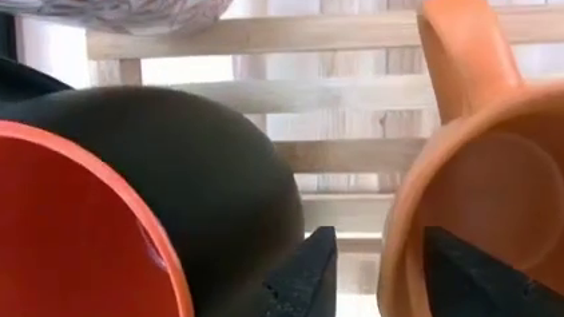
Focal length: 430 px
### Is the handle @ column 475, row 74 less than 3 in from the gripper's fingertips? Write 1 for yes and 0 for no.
1

